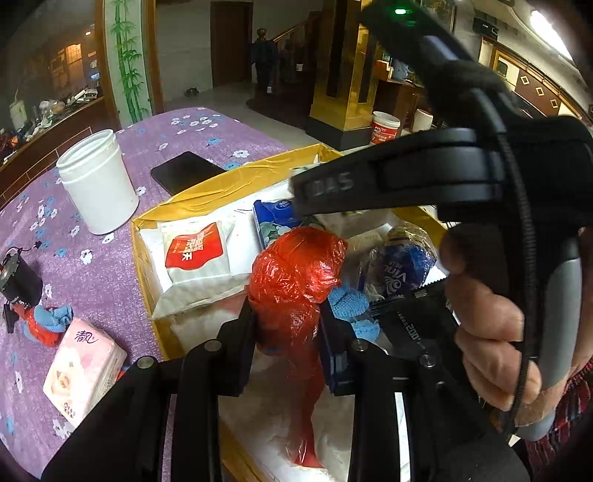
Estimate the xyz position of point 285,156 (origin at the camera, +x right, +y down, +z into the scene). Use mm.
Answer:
(1, -96, 240)

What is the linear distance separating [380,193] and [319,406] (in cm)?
10.7

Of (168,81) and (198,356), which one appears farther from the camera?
(168,81)

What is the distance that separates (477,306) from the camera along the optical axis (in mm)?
64

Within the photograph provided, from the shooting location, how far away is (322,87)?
1.631m

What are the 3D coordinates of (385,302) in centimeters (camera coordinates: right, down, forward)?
(6.7, 4.0, 13.9)

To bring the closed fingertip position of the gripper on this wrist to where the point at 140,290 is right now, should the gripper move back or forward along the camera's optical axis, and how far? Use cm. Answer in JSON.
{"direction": "forward", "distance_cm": 4.2}

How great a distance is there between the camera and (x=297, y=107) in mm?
2266

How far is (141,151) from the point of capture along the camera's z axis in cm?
34.8

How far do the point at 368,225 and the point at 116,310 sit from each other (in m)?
0.227

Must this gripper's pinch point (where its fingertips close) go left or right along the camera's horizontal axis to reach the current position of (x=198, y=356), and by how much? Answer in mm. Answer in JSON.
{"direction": "left", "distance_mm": 30}

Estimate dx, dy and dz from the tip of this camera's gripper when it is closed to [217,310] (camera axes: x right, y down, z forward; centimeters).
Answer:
(-4.2, 0.7, 0.4)

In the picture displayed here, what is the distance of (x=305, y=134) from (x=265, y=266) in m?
2.253

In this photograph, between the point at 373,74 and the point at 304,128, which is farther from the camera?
the point at 304,128

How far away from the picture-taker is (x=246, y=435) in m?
0.101

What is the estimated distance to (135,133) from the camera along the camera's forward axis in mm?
408

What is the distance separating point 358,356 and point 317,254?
0.052 metres

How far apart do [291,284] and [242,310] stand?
26 mm

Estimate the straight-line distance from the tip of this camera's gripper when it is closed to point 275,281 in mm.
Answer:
33

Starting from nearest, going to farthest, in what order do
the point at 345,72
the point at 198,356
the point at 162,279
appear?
the point at 198,356
the point at 162,279
the point at 345,72

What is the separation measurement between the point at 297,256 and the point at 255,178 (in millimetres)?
151

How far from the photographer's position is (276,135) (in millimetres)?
2069

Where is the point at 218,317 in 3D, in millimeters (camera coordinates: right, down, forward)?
(-41, 47, 133)

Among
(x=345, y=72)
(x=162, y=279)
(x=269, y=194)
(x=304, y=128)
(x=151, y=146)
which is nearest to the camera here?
(x=162, y=279)

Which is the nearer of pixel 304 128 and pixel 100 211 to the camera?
pixel 100 211

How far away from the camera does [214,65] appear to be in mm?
3045

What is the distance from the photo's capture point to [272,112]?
2431mm
